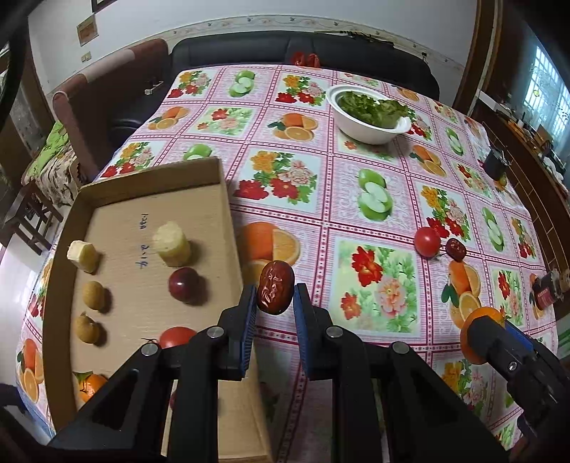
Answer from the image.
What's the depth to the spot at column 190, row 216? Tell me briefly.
Somewhere near 22.7 centimeters.
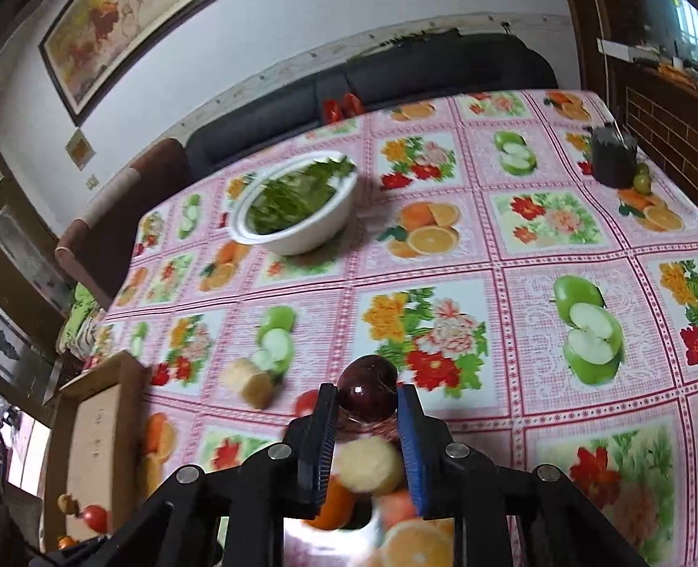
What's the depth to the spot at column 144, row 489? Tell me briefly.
Somewhere near 19.1 centimeters.
